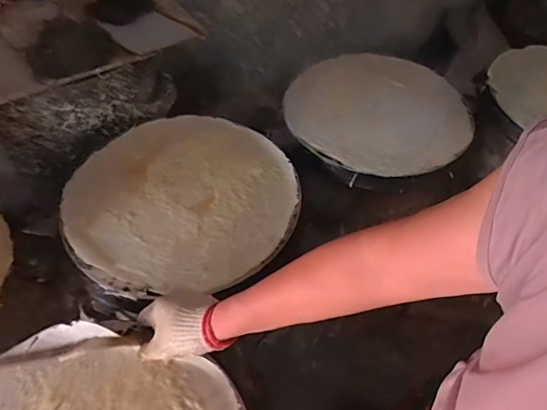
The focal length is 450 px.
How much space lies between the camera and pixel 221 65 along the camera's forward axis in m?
1.503

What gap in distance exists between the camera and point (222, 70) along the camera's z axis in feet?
4.952

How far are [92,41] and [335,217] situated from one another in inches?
23.61

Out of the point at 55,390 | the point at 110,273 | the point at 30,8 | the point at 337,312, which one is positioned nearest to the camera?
the point at 337,312

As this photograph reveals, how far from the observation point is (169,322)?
0.549 metres

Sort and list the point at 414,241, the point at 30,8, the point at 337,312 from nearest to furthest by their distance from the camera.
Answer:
the point at 414,241 → the point at 337,312 → the point at 30,8

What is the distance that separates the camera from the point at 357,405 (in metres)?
1.384

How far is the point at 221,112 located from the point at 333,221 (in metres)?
0.745

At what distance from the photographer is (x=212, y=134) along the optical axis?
847 mm

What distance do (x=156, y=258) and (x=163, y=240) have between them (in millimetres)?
32

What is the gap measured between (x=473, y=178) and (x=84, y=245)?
859mm

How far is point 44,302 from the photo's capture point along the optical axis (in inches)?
58.75

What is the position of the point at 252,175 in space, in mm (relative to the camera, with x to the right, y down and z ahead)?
(-37, -53, 802)

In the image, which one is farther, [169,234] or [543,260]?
[169,234]

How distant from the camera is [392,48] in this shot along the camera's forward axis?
1782 millimetres

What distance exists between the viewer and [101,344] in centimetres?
56.2

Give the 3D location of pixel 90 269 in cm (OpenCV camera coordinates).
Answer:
(-27.1, 9.6, 68.1)

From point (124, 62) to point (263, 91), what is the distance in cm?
78.0

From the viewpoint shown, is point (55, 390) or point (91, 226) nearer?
point (55, 390)

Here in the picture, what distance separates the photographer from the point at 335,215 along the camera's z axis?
995 mm

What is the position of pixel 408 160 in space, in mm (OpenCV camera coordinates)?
(256, -84, 829)

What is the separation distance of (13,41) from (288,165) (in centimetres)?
58.7

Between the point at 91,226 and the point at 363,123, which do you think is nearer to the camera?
the point at 91,226
